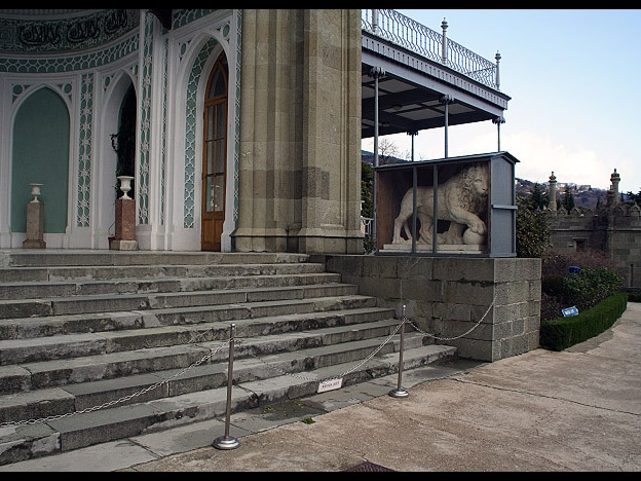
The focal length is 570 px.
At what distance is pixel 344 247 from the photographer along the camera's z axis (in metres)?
10.2

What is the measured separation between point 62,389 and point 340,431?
216cm

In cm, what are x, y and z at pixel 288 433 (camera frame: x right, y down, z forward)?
(-25, 146, 429)

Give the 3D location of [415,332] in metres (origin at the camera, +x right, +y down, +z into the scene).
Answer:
(1.29, 1.25, 7.74)

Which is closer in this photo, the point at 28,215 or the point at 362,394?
the point at 362,394

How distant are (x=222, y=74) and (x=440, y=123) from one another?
489 inches

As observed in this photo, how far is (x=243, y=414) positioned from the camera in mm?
4654

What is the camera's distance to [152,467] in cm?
354

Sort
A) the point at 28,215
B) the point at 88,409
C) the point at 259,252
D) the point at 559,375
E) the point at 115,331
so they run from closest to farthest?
the point at 88,409
the point at 115,331
the point at 559,375
the point at 259,252
the point at 28,215

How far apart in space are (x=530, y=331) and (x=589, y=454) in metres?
4.22

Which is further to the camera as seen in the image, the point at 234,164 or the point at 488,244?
the point at 234,164

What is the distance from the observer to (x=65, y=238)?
13.1m

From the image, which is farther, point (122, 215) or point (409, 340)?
point (122, 215)

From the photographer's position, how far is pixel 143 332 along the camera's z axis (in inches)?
213

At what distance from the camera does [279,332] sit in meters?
6.46

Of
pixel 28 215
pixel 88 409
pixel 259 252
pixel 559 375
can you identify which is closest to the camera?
pixel 88 409

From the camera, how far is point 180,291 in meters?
6.79

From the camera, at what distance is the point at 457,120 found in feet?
70.7

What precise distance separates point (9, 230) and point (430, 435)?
11.8 m

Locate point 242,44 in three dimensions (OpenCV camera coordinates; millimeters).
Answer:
(-1364, -3438, 9908)

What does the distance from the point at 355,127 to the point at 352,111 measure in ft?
1.02

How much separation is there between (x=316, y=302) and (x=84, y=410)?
3748 mm

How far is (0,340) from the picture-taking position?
4745 mm
